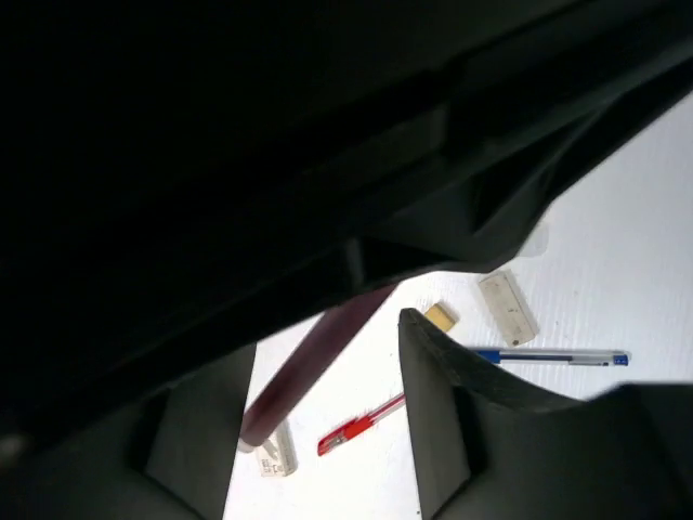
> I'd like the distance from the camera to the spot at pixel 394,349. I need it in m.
0.361 m
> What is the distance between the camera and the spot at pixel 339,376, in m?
0.384 m
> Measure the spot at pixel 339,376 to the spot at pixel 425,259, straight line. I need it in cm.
32.2 cm
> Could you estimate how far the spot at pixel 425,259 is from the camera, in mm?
79 mm
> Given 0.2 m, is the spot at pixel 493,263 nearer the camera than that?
yes
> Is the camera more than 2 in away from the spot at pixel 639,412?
no
